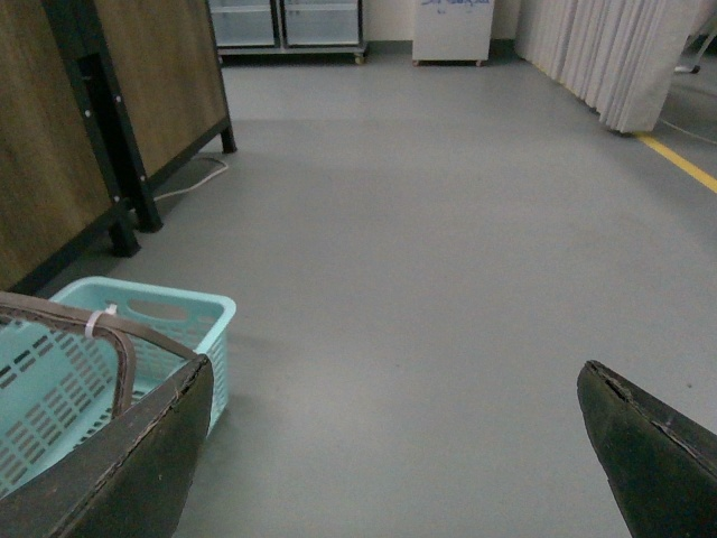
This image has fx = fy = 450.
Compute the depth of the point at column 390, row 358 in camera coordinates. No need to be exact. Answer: 0.82 m
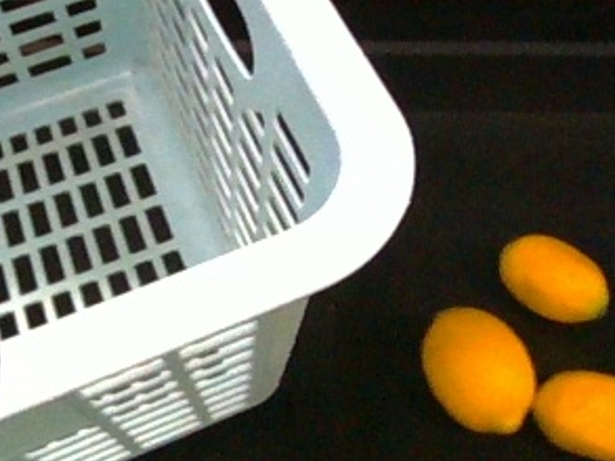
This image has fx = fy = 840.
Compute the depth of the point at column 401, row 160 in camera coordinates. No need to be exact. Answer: 0.21 m
